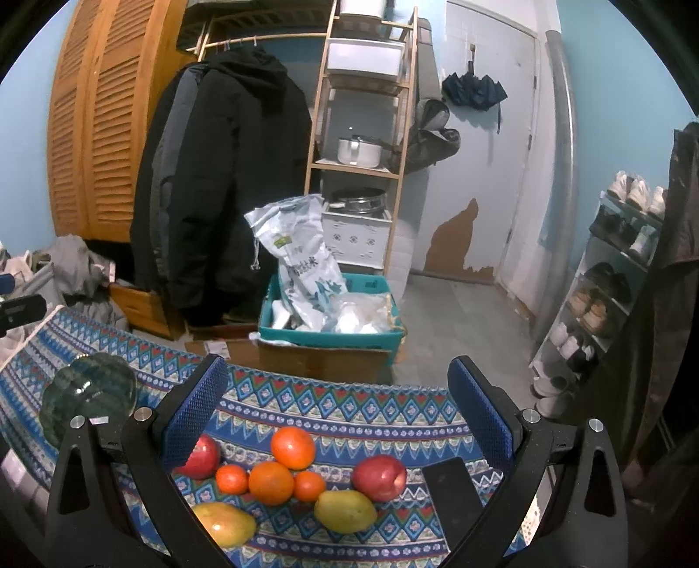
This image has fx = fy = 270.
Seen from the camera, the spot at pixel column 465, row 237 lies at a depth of 161.6 cm.
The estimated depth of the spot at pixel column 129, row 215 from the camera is 68.9 cm.
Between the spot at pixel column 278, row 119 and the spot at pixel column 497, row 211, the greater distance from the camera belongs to the spot at pixel column 497, row 211.
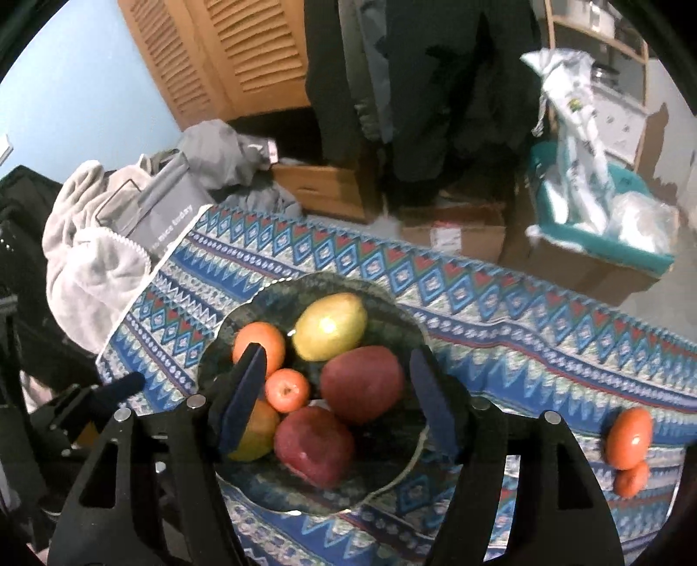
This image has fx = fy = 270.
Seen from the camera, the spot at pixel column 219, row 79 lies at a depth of 57.9 cm.
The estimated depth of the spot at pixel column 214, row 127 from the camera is 63.1 cm.
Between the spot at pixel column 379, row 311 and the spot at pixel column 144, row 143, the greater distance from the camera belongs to the spot at pixel column 144, row 143.
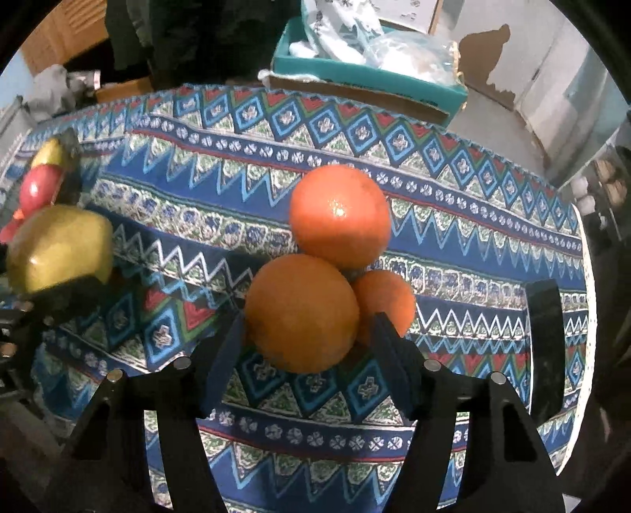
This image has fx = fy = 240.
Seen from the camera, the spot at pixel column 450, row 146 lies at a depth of 19.4 cm.
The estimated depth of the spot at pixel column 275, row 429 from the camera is 12.5 cm.
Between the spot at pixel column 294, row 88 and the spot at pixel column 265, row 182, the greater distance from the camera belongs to the spot at pixel column 294, row 88.
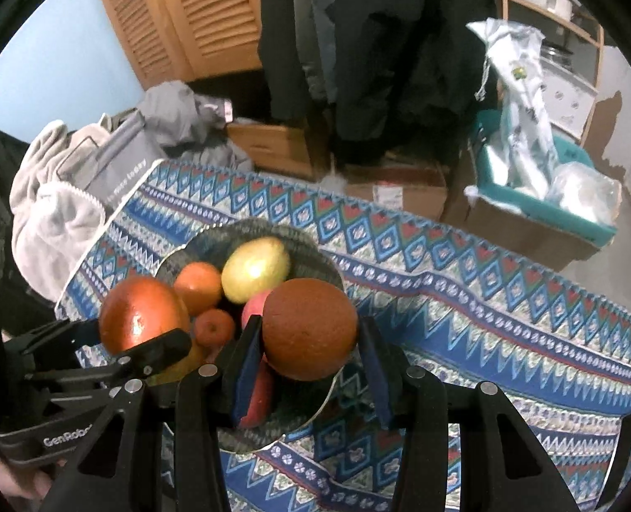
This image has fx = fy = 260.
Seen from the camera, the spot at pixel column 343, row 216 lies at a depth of 29.7 cm.
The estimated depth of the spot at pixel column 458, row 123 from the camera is 41.1 cm.
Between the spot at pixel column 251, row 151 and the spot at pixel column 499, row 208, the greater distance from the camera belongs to the spot at pixel column 251, row 151.
